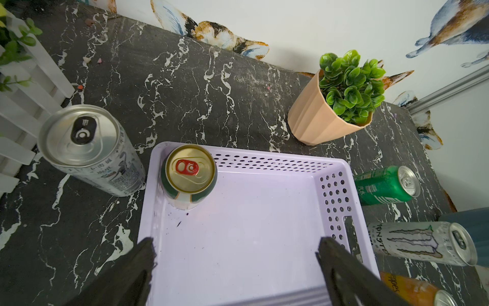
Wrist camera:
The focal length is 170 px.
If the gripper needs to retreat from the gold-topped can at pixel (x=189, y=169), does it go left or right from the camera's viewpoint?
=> right
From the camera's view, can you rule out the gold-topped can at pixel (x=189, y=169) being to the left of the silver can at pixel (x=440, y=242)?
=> no
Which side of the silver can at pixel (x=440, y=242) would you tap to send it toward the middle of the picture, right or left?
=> right
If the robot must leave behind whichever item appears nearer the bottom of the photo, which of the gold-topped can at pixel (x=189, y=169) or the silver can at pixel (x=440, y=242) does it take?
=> the gold-topped can
